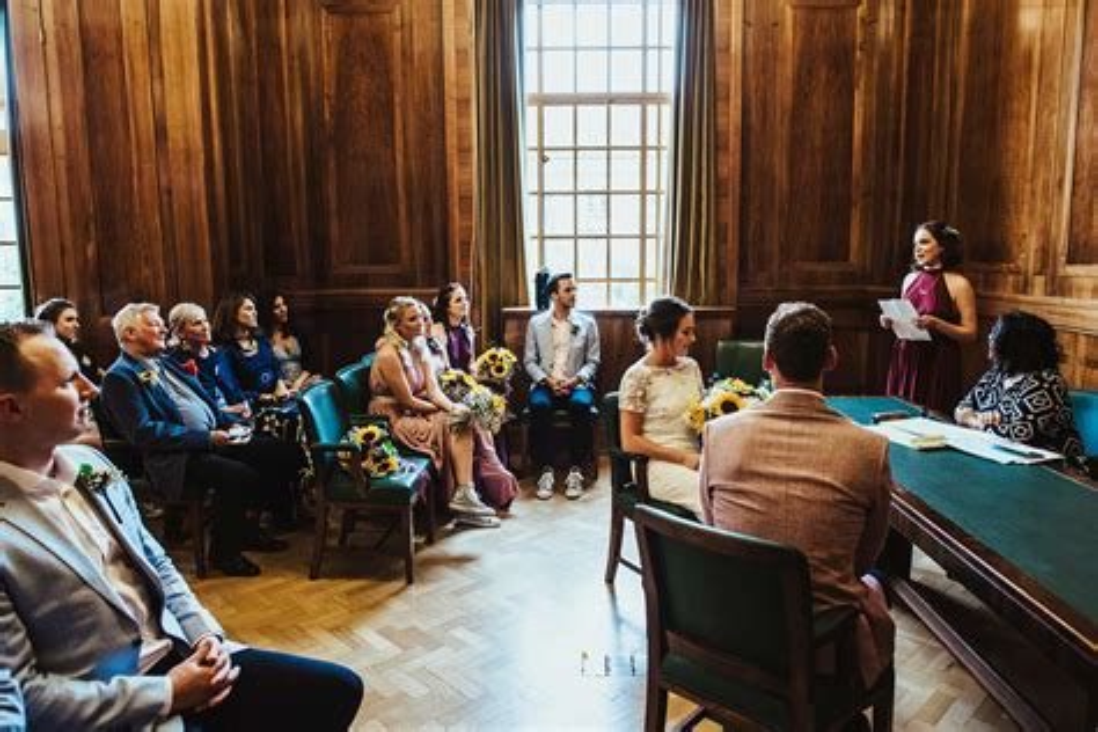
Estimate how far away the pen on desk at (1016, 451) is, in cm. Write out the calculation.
Endpoints: (993, 446), (1045, 458)
Physical size ≈ 17.3 cm
Size in the image = √((1045 − 993)² + (458 − 446)²) = 53 px
Focal length ≈ 880 px
Depth = focal length × physical size ÷ size in the image = 880 × 17.3 ÷ 53 = 287.2 cm
